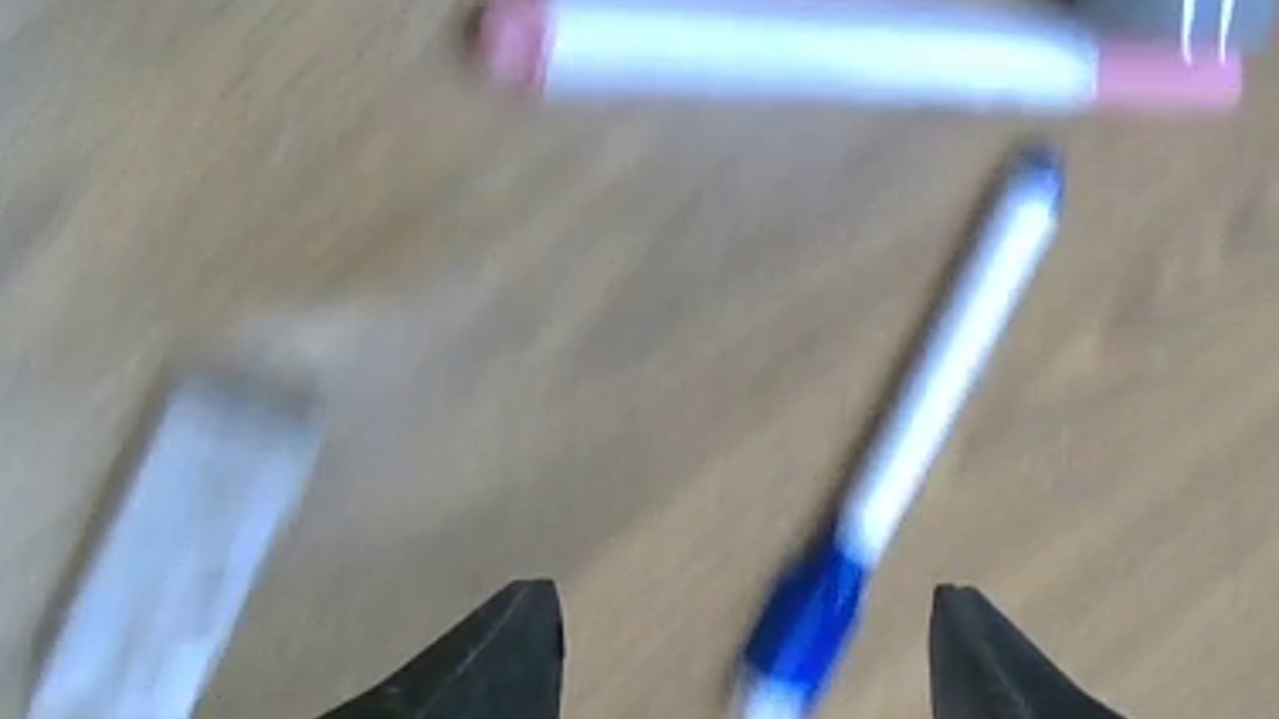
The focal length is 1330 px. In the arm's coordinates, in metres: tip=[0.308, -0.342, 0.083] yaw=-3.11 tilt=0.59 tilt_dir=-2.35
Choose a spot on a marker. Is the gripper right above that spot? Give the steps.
Marker: pixel (581, 35)
Spot straight below the gripper: (568, 383)
Gap right in the picture ≈ 0.004 m
Gap up in the picture ≈ 0.053 m
Picture right, in the arm's axes = (cos(yaw), sin(yaw)) = (cos(-3.11), sin(-3.11)) = (-1.000, -0.032)
Picture up, in the arm's axes = (-sin(yaw), cos(yaw)) = (0.032, -1.000)
Move = gap right · picture right + gap up · picture up = 0.004 · (-1.000, -0.032) + 0.053 · (0.032, -1.000) = (-0.002, -0.053) m
Target = tip + move = (0.308, -0.342) + (-0.002, -0.053) = (0.306, -0.395) m
Distance to move = √((-0.002)² + (-0.053)²) = 0.053 m
Lined up (within 0.02 m)? 0.053 ≥ 0.02, so no
